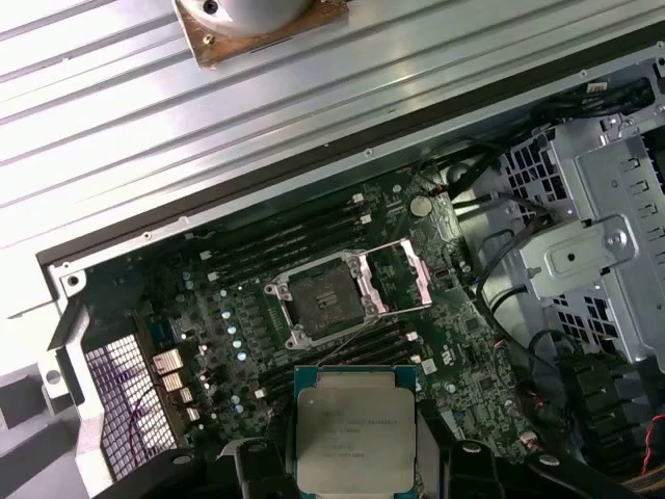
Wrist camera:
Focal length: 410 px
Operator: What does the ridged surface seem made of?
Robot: It looks like it's made of silvery metal, perhaps aluminium.
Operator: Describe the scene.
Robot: An open computer case lies on a ridged silvery surface, with a dark green circuit board inside. An empty processor socket with its metal frame open sits near the middle of the board. At the bottom, black gripper fingers are on either side of a processor with a silver lid.
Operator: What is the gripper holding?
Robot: It seems to be holding a square computer processor with a silvery metal lid.
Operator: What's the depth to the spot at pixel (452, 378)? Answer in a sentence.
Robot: The distance between the camera and the spot at pixel (452, 378) comes out to 0.392 meters.
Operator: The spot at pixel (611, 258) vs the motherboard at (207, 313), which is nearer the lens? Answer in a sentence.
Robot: Of the spot at pixel (611, 258) and the motherboard at (207, 313), nearest the camera position is the spot at pixel (611, 258).
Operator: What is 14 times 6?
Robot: 84
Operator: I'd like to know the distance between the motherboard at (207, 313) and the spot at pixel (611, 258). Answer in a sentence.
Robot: The actual distance between the motherboard at (207, 313) and the spot at pixel (611, 258) is close to 0.343 meters.
